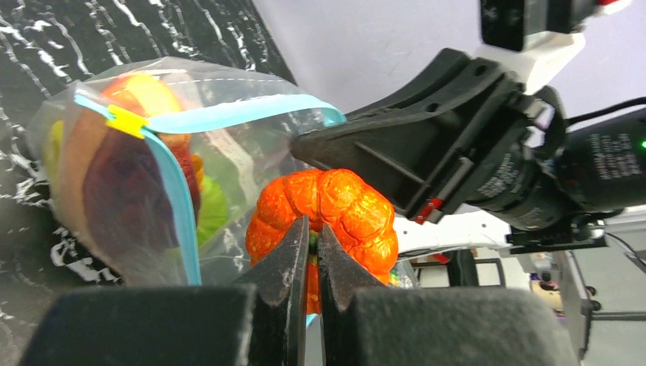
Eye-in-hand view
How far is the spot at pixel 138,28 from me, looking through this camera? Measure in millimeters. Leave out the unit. 420
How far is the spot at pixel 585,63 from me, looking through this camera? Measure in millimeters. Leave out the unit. 535
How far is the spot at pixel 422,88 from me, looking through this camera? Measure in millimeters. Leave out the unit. 202
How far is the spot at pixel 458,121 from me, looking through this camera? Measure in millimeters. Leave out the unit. 187
